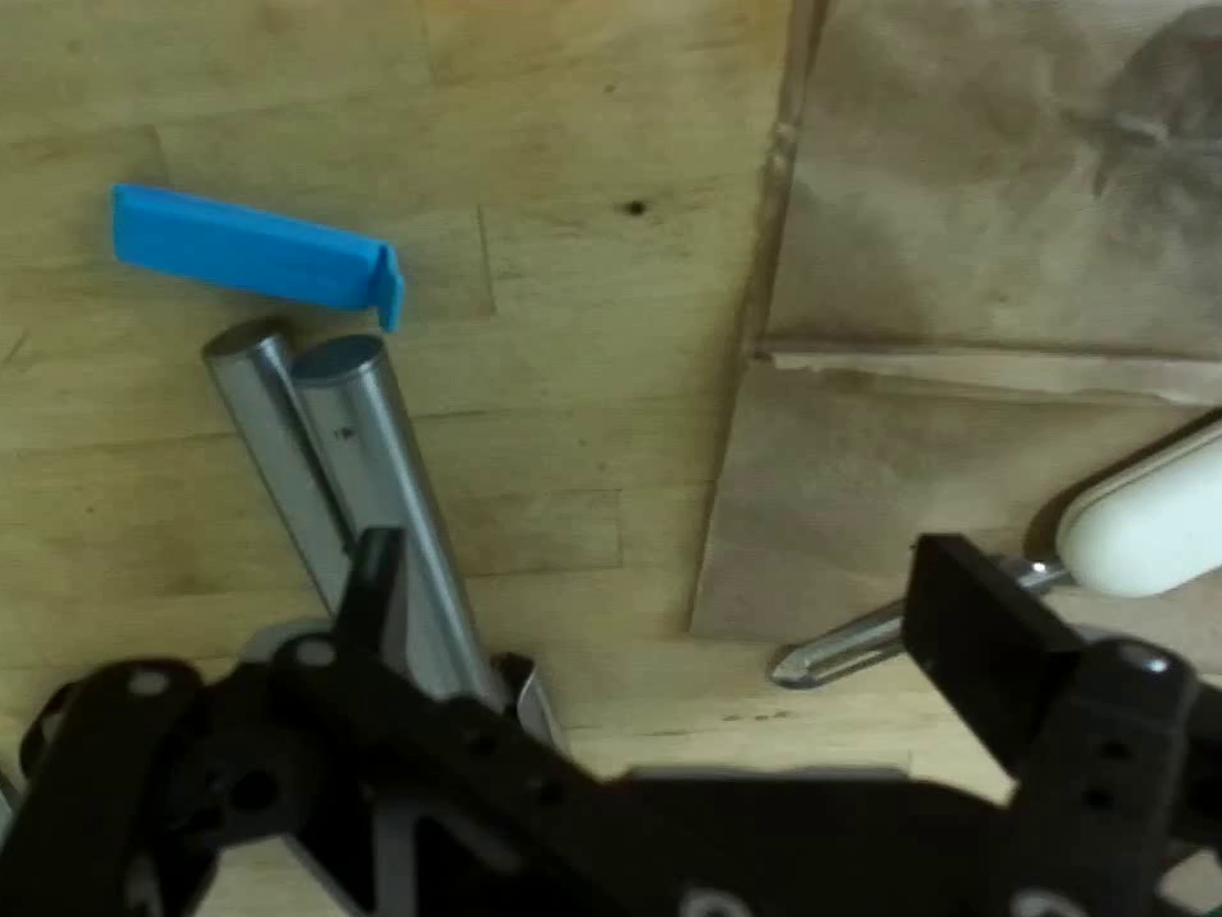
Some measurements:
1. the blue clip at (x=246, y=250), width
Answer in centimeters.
1.6 centimeters
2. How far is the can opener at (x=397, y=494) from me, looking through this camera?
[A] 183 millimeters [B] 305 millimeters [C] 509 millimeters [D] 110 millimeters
[A] 183 millimeters
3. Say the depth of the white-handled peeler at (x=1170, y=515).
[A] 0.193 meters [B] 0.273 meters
[A] 0.193 meters
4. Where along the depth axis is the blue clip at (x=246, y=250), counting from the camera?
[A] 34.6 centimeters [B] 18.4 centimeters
[B] 18.4 centimeters
